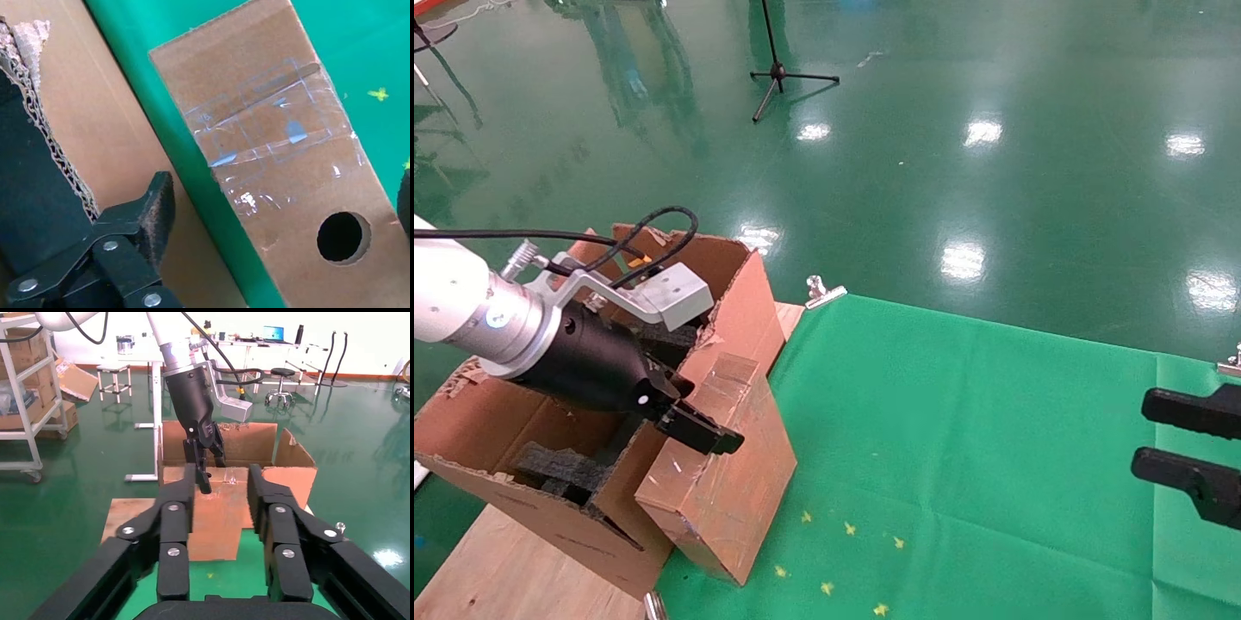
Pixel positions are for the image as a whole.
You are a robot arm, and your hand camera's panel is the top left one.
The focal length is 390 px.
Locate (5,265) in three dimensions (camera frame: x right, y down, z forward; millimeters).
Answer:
(-202, 114, 422)

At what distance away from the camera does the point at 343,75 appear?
0.358m

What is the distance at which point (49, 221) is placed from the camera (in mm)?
415

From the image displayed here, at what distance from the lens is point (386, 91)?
1.172 feet

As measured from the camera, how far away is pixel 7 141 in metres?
0.407

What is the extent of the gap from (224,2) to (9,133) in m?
0.243

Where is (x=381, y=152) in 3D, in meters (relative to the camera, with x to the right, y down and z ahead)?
(0.176, -0.001, 0.365)

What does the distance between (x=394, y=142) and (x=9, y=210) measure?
1.283 feet

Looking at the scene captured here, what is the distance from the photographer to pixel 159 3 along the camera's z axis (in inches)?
14.27

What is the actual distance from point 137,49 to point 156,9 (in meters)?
0.039

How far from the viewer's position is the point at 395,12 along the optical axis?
348 millimetres

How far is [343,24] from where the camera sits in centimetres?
35.3

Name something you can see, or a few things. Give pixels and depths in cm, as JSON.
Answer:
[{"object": "box", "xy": [288, 170], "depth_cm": 13.8}]

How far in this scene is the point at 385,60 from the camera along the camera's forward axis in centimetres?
35.4

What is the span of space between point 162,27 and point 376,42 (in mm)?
202
